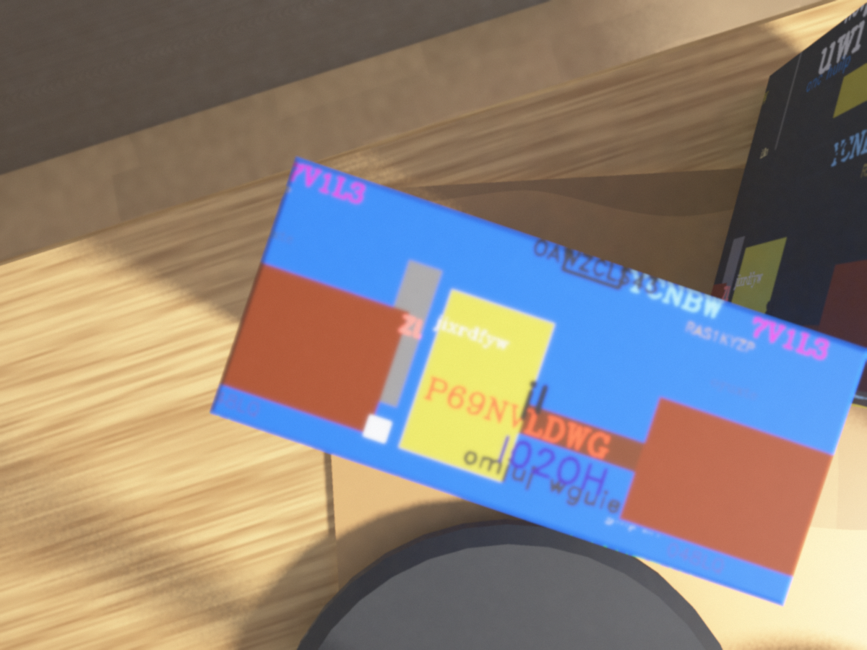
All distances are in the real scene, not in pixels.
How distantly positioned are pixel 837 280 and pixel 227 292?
185 millimetres

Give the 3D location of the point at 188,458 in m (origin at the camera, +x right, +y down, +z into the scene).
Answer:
(-0.080, 0.044, 0.301)

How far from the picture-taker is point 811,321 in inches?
8.36

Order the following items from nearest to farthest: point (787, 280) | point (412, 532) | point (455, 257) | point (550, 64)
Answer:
point (455, 257)
point (787, 280)
point (412, 532)
point (550, 64)

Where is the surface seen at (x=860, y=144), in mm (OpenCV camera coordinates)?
(98, -42, 212)

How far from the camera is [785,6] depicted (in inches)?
45.80

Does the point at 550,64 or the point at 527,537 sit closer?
the point at 527,537

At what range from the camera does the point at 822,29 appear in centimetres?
30.2

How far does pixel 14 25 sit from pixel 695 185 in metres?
0.682

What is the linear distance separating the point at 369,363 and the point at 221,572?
0.190 metres

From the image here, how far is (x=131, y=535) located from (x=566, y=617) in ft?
0.467

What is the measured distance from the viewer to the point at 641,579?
0.281 metres

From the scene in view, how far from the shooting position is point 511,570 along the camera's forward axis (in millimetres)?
280

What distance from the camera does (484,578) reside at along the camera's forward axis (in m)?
0.280

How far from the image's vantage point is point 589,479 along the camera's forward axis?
0.136m

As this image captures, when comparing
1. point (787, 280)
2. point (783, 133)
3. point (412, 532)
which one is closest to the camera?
point (787, 280)

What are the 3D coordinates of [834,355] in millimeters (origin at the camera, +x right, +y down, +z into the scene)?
(59, 5, 136)

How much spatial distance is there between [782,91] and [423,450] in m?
0.201

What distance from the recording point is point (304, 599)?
301 millimetres

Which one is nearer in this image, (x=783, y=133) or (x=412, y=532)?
(x=783, y=133)

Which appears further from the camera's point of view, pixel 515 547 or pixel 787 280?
pixel 515 547

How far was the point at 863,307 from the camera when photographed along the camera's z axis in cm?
18.8
